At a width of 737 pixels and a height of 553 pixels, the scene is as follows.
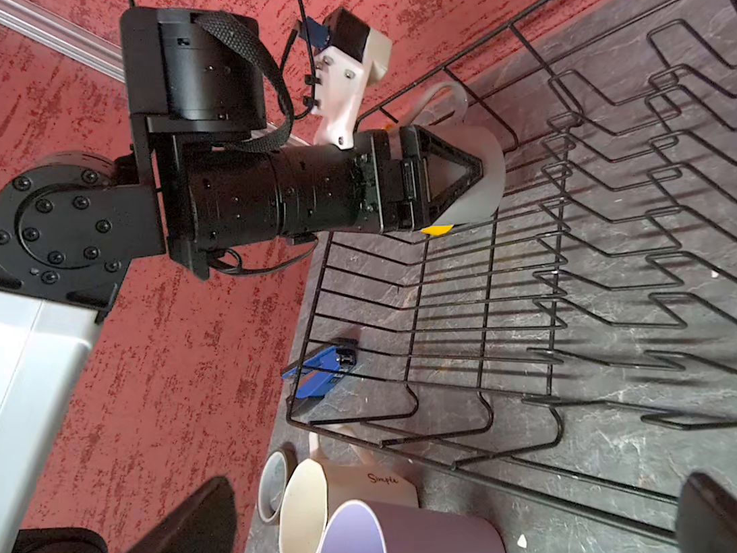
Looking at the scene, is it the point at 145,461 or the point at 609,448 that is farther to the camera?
the point at 145,461

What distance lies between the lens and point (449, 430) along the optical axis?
0.449 meters

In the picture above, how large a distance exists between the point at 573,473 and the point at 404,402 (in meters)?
0.236

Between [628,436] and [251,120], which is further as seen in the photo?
[628,436]

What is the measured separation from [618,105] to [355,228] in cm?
26.1

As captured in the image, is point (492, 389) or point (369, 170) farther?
point (492, 389)

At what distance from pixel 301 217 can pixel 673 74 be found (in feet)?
1.028

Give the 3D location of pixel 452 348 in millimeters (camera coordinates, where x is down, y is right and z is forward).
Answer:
(70, 91, 476)

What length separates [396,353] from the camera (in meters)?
0.559

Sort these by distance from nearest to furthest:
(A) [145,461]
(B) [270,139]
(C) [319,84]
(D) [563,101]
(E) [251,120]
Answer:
(E) [251,120]
(B) [270,139]
(C) [319,84]
(D) [563,101]
(A) [145,461]

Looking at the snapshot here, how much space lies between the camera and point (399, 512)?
0.337 metres

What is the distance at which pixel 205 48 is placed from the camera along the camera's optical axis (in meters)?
0.248

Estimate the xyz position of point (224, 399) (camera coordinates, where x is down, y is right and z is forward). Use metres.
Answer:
(0.186, -0.226, 0.820)

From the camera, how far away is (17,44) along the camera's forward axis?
716 millimetres

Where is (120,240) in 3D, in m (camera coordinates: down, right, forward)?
(-0.018, -0.120, 0.253)

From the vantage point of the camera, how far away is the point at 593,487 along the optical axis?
0.316 m

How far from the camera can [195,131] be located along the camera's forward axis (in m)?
0.259

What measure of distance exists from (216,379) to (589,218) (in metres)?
0.652

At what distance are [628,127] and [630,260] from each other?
116 millimetres

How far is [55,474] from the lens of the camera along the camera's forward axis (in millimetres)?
701

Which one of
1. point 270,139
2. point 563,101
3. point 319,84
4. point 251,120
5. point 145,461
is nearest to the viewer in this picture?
point 251,120

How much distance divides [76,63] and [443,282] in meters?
0.643

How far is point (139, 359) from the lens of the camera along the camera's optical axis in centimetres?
76.2
